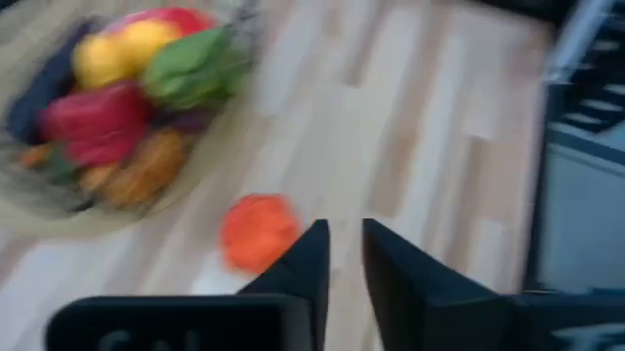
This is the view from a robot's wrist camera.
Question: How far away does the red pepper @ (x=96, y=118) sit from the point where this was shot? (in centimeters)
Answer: Approx. 27.5 centimeters.

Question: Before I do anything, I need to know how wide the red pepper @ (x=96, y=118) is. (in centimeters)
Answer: Approx. 6.8 centimeters.

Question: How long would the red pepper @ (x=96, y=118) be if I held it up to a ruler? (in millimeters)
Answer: Approx. 103 millimeters.

